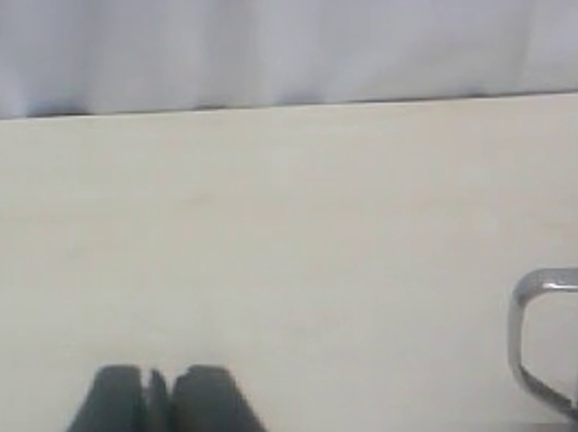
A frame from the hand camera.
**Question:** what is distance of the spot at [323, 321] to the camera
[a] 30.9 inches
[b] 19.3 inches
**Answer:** b

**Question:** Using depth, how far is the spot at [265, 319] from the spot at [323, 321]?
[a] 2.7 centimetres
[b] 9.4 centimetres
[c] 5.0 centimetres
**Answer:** a

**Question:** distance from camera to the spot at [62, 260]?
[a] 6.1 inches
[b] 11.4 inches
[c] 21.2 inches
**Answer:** c

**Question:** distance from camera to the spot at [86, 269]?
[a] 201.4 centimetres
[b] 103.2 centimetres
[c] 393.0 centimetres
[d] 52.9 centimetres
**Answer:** d

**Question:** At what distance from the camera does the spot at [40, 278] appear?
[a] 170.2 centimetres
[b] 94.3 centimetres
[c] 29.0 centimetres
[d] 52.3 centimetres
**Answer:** d

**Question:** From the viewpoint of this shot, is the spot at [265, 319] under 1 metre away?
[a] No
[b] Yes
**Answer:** b

